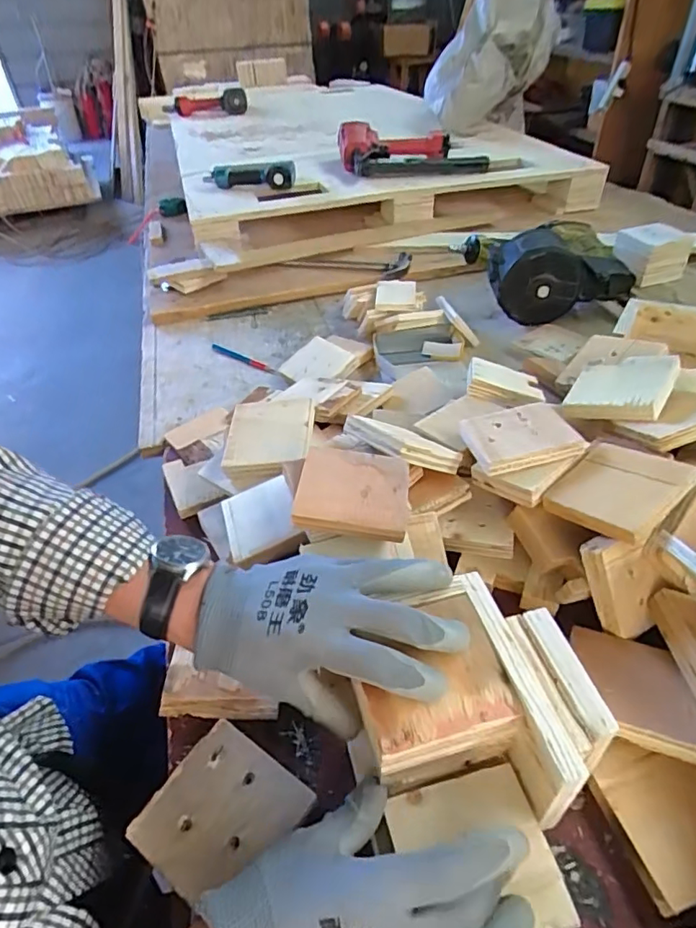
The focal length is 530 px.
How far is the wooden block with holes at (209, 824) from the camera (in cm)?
35.0
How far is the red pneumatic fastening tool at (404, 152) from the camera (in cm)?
121.0
